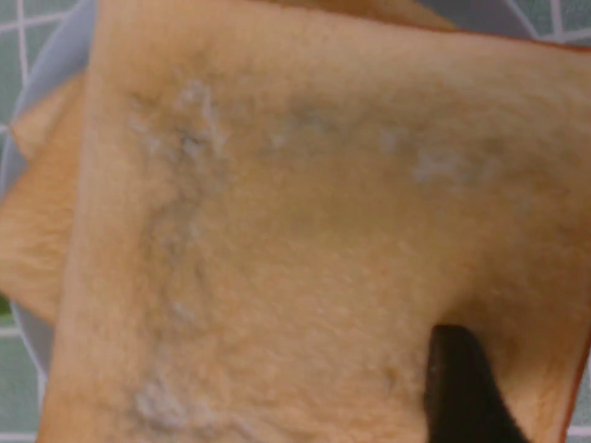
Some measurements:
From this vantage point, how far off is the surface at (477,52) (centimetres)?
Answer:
11.3 centimetres
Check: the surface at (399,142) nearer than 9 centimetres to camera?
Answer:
no
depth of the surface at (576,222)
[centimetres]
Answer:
10.5 centimetres
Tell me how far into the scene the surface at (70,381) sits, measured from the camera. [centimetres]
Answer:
13.0 centimetres
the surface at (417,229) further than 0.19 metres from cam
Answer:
no
